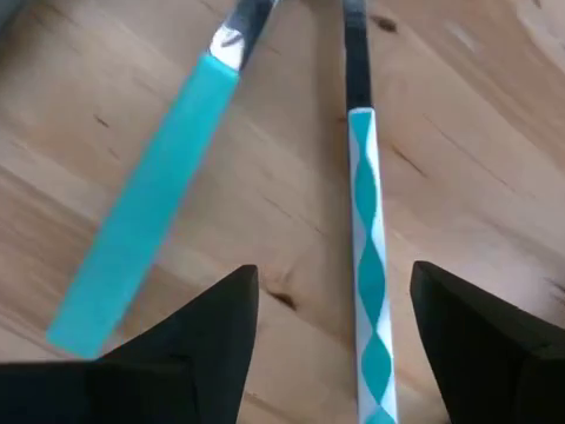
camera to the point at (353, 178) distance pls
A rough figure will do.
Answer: 0.11 metres
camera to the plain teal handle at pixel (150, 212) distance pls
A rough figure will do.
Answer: 0.11 metres
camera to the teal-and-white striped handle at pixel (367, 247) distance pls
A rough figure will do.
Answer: 0.12 metres
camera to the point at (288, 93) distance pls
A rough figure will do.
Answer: 0.11 metres
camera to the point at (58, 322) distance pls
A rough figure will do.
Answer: 0.13 metres
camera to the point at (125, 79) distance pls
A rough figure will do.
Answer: 0.11 metres
